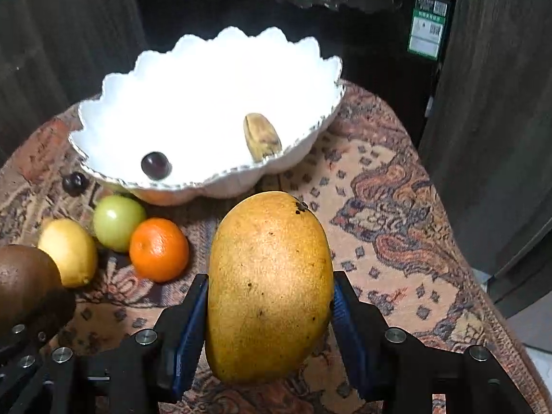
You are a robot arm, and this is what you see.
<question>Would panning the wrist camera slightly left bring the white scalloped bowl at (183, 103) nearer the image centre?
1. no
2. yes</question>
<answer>2</answer>
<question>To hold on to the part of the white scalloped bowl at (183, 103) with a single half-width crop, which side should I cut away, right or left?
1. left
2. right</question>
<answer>2</answer>
